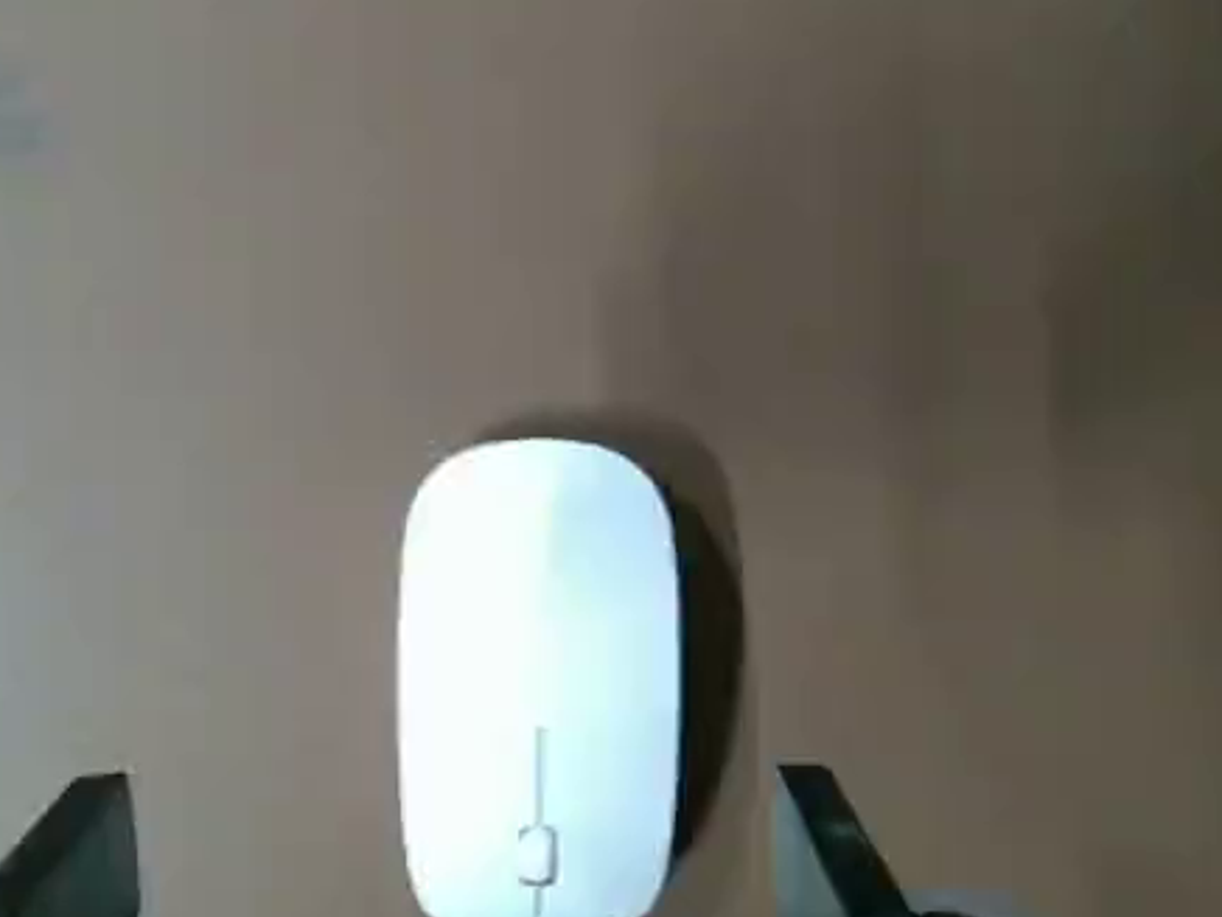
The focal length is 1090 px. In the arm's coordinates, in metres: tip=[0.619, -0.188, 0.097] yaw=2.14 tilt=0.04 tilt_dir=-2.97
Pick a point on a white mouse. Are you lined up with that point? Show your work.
White mouse: at (539, 579)
Where the gripper would land: (476, 640)
Error right in the picture: about 0.013 m
Error up in the picture: about 0.013 m
Picture right, in the arm's axes = (cos(yaw), sin(yaw)) = (cos(2.14), sin(2.14)) = (-0.539, 0.842)
Picture up, in the arm's axes = (-sin(yaw), cos(yaw)) = (-0.842, -0.539)
Move = error right * picture right + error up * picture up = 0.013 * (-0.539, 0.842) + 0.013 * (-0.842, -0.539) = (-0.018, 0.004) m
New position = tip + move = (0.619, -0.188) + (-0.018, 0.004) = (0.601, -0.184) m
Length of the move = sqrt((-0.018)^2 + 0.004^2) = 0.018 m
Lined up (within 0.02 m)? 0.018 < 0.02, so yes
